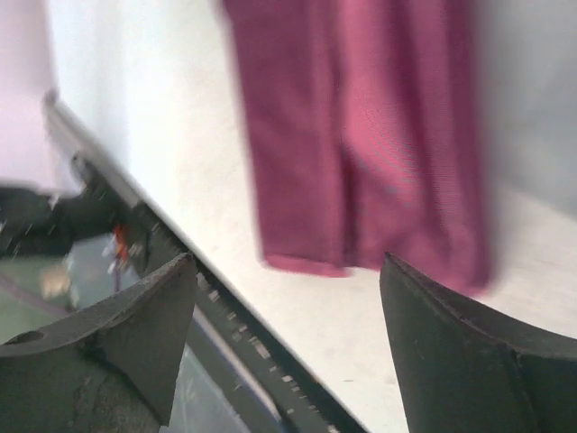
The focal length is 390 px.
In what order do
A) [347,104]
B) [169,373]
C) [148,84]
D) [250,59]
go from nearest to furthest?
1. [169,373]
2. [347,104]
3. [250,59]
4. [148,84]

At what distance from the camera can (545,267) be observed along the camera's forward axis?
0.161 meters

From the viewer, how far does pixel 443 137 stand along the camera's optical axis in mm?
176

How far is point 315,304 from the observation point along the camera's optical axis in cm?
27.9

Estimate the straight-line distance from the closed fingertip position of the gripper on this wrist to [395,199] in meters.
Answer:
0.080

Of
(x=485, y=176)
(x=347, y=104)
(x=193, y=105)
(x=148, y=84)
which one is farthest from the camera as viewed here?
(x=148, y=84)

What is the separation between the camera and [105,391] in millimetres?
76

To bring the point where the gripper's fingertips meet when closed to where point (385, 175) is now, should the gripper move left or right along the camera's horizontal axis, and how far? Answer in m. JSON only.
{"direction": "right", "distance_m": 0.051}

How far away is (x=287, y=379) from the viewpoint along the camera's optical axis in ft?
1.079

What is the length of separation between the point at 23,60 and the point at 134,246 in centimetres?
39.9

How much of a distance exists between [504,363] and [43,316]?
41.57 inches

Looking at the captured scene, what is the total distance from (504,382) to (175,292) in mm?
91

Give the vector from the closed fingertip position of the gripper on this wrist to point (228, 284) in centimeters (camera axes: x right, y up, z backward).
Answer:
(-5.6, -4.7, -21.7)

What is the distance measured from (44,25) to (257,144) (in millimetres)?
580

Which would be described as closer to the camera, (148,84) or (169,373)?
(169,373)

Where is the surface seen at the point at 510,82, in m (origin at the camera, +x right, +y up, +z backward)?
(0.089, 0.053, -0.153)

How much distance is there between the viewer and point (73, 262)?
0.841 meters

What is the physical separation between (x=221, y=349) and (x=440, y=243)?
28.9 cm

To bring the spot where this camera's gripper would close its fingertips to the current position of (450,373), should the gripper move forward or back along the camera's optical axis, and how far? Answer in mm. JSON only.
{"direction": "back", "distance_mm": 65}

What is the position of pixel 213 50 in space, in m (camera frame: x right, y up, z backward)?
(-0.057, 0.125, -0.292)

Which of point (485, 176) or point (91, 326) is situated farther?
point (485, 176)

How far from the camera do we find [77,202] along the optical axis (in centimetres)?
48.8

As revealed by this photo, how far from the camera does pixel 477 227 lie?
0.581 feet

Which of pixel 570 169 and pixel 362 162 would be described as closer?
pixel 570 169

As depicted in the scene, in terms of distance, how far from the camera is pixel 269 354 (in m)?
0.342

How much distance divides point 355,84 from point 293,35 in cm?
5.1

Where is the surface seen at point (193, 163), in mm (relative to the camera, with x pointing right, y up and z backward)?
(-87, 48, -356)
